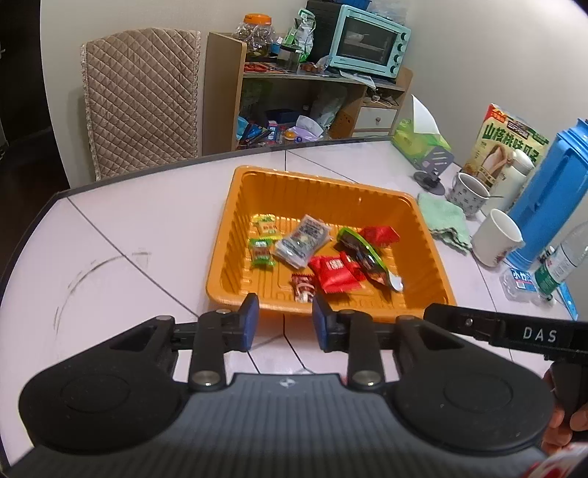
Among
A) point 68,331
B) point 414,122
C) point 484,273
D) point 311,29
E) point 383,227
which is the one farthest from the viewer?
point 311,29

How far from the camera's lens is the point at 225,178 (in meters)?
0.459

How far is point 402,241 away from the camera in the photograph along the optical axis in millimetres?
388

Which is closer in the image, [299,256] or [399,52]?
[299,256]

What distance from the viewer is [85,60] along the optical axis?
22.81 inches

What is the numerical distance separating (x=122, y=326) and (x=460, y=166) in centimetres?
133.7

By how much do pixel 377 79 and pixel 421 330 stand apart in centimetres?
138.0

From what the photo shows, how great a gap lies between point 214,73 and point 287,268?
974 millimetres

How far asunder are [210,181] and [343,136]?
0.982m

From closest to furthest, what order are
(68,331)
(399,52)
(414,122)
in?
(68,331) < (414,122) < (399,52)

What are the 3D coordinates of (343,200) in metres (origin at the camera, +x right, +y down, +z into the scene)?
(0.082, -0.047, 0.397)

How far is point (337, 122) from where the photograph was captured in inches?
49.42

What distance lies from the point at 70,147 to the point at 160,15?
71.3cm

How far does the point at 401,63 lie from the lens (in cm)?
113.7

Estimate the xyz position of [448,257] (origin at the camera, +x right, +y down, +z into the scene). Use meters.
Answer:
(0.285, 0.043, 0.425)

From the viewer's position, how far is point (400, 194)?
1.306 ft

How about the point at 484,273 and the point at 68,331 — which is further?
the point at 484,273

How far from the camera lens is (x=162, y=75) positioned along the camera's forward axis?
0.780 metres

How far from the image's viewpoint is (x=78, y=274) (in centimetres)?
27.6

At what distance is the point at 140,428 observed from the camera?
0.038 metres

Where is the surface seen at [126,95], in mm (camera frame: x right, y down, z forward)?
(-566, -483, 758)

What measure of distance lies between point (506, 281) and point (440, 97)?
1023 millimetres

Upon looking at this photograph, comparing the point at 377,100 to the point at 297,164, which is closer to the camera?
the point at 297,164
